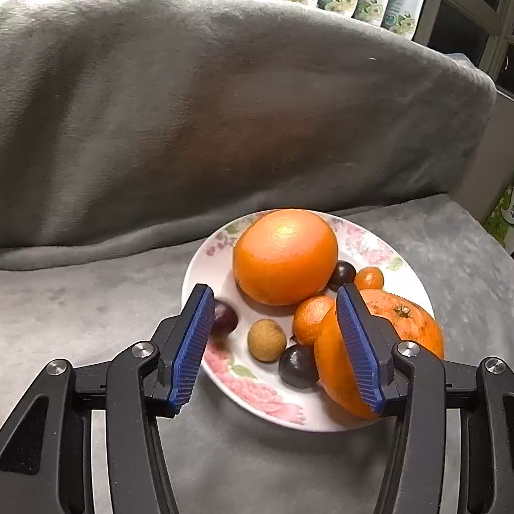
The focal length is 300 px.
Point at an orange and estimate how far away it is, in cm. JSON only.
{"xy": [285, 255], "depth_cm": 18.1}
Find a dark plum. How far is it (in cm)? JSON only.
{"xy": [296, 362], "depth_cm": 16.1}
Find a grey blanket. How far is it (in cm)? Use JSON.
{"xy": [68, 115], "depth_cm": 15.4}
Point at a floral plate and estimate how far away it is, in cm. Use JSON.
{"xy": [255, 387], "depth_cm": 14.7}
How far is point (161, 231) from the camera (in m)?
0.241
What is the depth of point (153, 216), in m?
0.233
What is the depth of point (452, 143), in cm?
34.6
